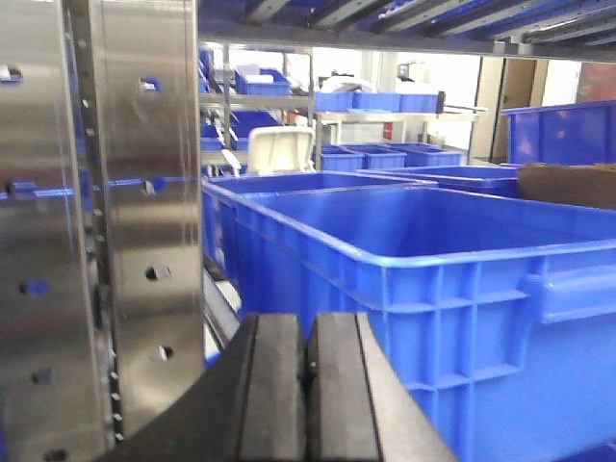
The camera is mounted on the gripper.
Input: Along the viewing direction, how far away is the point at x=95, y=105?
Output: 23.0 centimeters
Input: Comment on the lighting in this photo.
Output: The scene is brightly lit, with the background looking washed out in places.
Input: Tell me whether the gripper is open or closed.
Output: The gripper looks closed, with its two dark fingers together.
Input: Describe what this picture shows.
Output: Two dark gripper fingers point toward a large blue plastic bin beside metal posts with holes in them, with more blue bins and shelving in the background.
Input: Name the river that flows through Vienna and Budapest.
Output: The Danube
